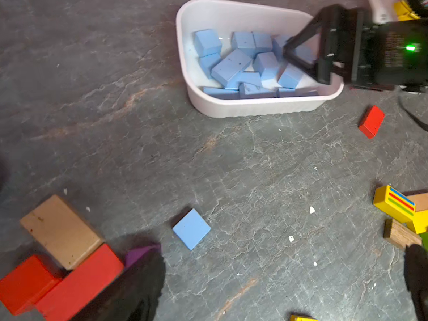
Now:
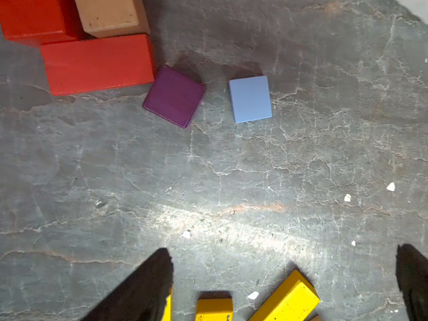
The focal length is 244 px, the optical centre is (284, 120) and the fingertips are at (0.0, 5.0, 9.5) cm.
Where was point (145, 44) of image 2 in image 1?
[108, 248]
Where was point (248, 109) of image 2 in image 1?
[194, 235]
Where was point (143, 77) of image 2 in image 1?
[115, 270]
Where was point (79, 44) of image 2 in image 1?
[62, 283]
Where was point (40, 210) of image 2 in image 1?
out of view
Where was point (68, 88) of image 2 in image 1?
[67, 317]
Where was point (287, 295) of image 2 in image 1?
out of view
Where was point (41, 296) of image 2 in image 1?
out of view
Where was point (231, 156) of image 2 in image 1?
[201, 274]
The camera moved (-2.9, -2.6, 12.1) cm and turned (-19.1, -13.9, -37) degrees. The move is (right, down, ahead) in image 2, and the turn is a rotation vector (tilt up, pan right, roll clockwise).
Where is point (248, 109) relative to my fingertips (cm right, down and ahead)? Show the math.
In image 1: (194, 235)
Lens distortion: small, but non-square pixels can throw off triangulation
Depth: about 18.3 cm
Right of the camera = (x - centre x) * depth / focal length = (248 - 284) * 18.3 / 244 = -2.7 cm
Down from the camera = (y - centre y) * depth / focal length = (109 - 120) * 18.3 / 244 = -0.8 cm
From the fingertips = (right, down, depth) - fingertips = (-2.7, -0.8, 18.3) - (0.0, 5.0, 9.5) = (-2.7, -5.8, 8.8) cm
Would the fingertips close on that exact spot? no
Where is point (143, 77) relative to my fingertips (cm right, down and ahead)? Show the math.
In image 1: (115, 270)
Lens distortion: small, but non-square pixels can throw off triangulation
Depth: about 16.2 cm
Right of the camera: about -9.4 cm
Down from the camera: about -2.7 cm
From the fingertips = (right, down, depth) - fingertips = (-9.4, -2.7, 16.2) - (0.0, 5.0, 9.5) = (-9.4, -7.7, 6.7) cm
Would the fingertips close on that exact spot? no
